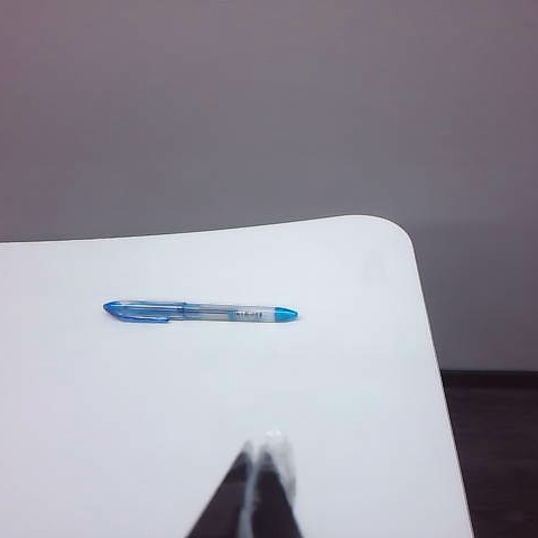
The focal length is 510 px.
Input: How far are the gripper fingertips from the pen located at <127, 311>?
Output: That's about 333 millimeters.
